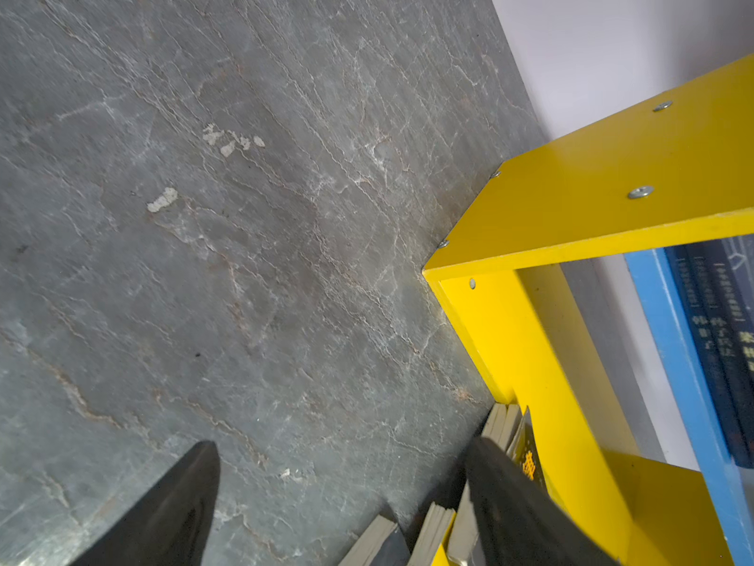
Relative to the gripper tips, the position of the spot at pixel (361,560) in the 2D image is lower.
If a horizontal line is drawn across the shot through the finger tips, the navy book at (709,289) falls above it.
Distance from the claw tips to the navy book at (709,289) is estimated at 8.5 inches.
